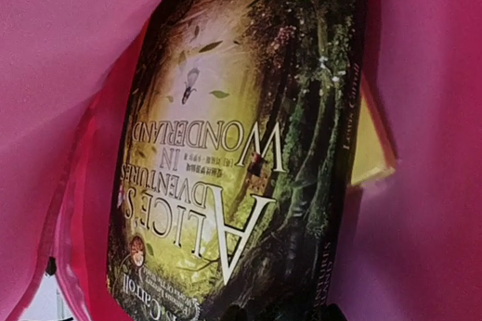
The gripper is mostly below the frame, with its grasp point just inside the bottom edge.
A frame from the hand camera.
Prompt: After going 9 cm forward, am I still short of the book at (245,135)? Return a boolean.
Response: false

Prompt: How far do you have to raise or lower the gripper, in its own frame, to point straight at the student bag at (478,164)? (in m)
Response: up 0.046 m

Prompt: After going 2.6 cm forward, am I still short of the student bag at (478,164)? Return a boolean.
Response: false

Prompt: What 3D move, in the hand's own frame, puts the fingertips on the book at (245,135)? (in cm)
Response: left 1.6 cm, up 4.6 cm, forward 3.8 cm

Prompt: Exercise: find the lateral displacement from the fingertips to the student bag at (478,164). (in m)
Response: right 0.058 m

